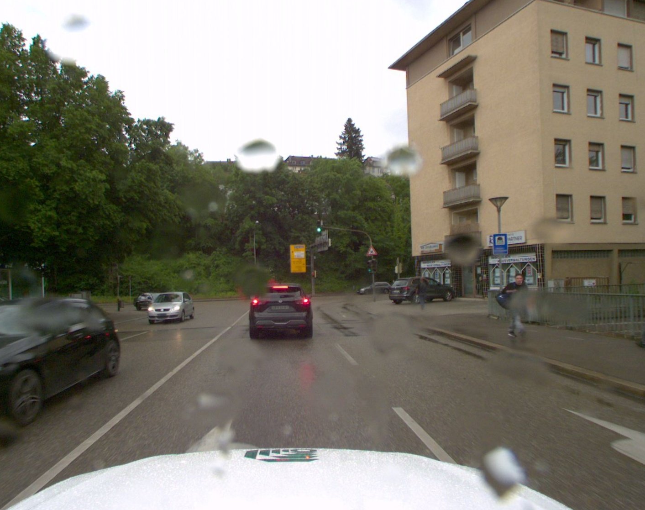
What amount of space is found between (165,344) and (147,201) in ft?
48.5

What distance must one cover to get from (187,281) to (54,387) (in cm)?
5637

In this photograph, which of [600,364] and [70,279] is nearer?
[600,364]

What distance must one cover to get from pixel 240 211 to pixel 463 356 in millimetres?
52159

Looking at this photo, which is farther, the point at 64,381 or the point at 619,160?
the point at 619,160

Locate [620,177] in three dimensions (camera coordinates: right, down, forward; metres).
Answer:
(16.20, -4.12, 26.75)

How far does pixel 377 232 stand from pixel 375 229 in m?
3.48

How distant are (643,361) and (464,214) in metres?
23.5

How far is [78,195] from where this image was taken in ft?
70.2

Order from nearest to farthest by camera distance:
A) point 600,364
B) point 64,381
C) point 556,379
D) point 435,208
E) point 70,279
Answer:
point 64,381
point 556,379
point 600,364
point 70,279
point 435,208

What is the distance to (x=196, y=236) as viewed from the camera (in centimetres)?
6660

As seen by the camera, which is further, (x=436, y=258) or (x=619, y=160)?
(x=436, y=258)

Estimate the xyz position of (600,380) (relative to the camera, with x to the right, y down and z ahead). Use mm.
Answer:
(4009, 1829, 6871)

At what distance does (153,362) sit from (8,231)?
1842 centimetres

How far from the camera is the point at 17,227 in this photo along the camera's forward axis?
23.5 meters

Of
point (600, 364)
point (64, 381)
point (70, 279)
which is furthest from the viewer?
point (70, 279)

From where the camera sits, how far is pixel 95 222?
2194cm

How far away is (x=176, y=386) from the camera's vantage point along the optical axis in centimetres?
635

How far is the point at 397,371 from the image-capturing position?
7682 mm

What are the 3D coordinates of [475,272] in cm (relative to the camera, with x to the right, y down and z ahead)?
(949, 116, 2927)

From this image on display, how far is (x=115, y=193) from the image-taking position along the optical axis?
2675cm

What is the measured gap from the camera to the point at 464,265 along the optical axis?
30.9m

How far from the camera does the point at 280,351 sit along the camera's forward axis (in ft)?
32.4
